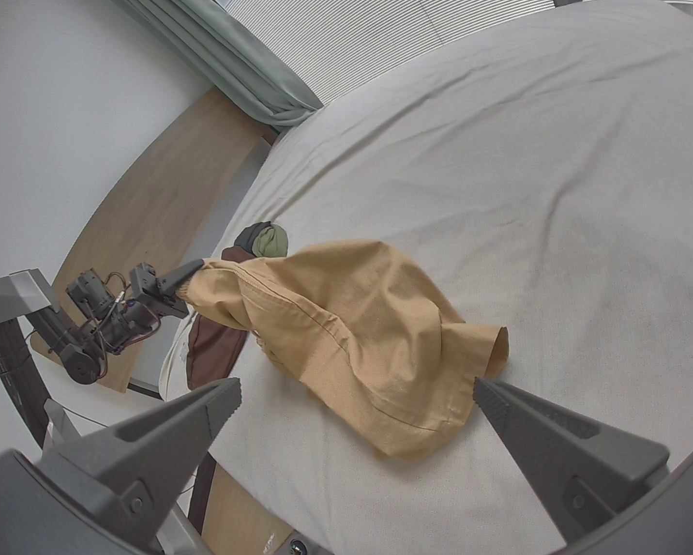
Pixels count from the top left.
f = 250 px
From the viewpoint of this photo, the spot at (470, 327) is 210 mm away.
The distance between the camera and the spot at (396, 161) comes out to 497 mm.
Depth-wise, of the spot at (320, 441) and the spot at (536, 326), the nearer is the spot at (536, 326).
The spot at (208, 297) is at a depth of 314 mm.
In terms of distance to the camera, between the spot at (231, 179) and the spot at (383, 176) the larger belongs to the spot at (231, 179).
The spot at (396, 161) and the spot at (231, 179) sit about 934 mm from each other.
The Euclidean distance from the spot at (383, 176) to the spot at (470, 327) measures 392 mm.
